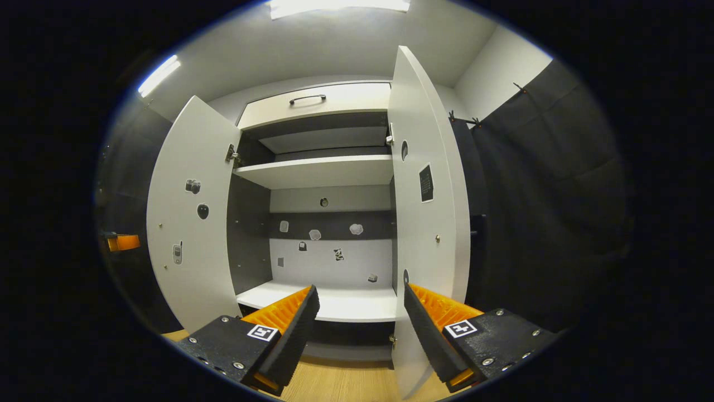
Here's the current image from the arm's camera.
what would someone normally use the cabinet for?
it's normally used for storing things on shelves behind doors.
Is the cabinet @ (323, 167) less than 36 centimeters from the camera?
no
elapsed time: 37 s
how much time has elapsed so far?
37 seconds have elapsed so far.
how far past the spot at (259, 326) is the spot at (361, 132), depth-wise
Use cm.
54.2 centimeters behind.
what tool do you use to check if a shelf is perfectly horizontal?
a spirit level
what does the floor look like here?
light wood-look flooring
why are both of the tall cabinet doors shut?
they're actually open
